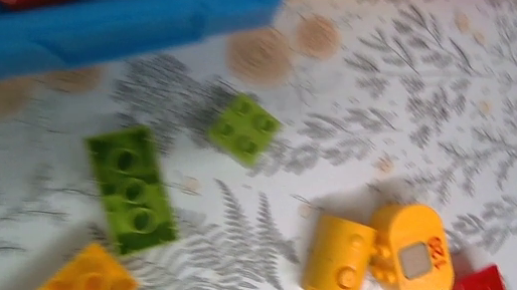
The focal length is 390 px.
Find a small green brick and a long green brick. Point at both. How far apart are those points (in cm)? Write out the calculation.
Small green brick: pixel (243, 127), depth ~ 22.2 cm
Long green brick: pixel (132, 188), depth ~ 20.2 cm
Difference in the image plane ~ 6.4 cm
Depth difference = 22.2 - 20.2 = 2.0 cm
Straight-line distance = sqrt(difference in the image plane**2 + depth difference**2) = sqrt(6.4**2 + 2.0**2) = 6.7 cm
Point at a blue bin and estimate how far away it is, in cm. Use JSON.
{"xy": [132, 13], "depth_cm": 17.5}
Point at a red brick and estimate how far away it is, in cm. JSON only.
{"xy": [483, 284], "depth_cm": 26.1}
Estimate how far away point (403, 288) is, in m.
0.23
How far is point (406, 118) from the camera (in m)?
0.28
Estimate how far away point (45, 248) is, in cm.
20.6
